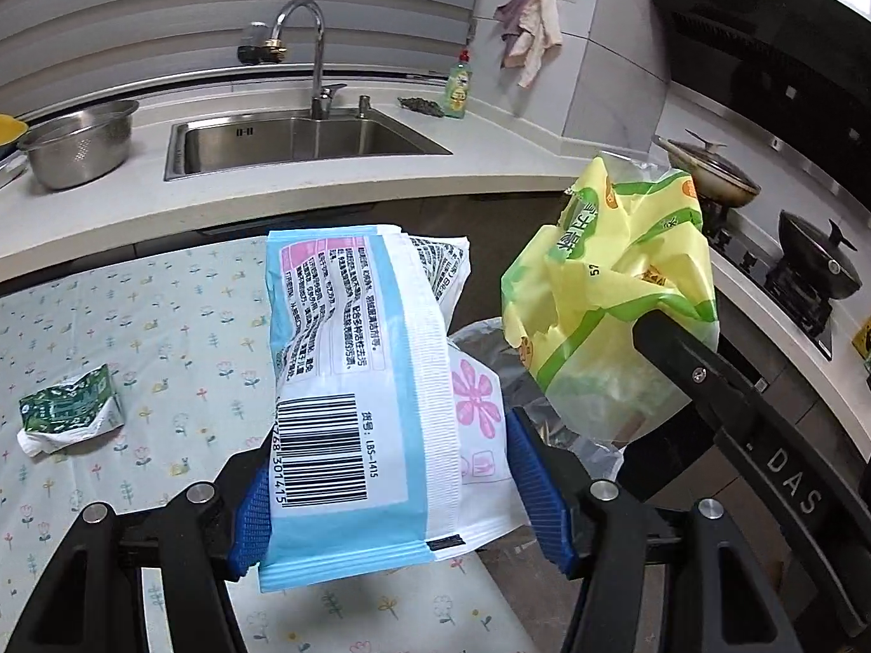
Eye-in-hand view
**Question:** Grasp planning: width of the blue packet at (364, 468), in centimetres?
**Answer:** 4 cm

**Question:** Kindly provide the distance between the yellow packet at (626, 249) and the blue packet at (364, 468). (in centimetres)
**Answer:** 14 cm

